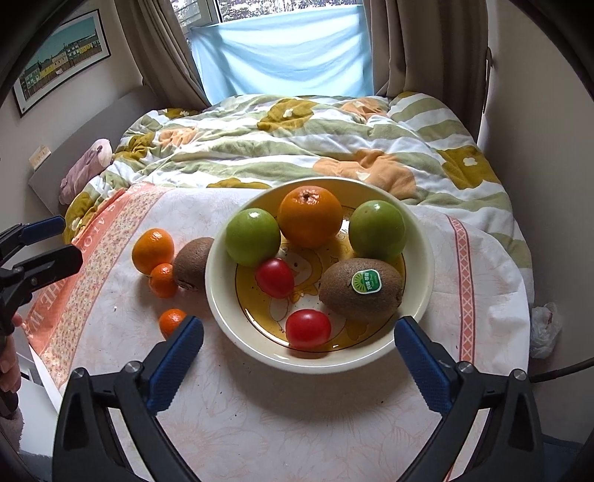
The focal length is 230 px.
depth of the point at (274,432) 0.14 m
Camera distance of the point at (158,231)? 0.23 m
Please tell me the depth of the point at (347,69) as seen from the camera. 0.97 m
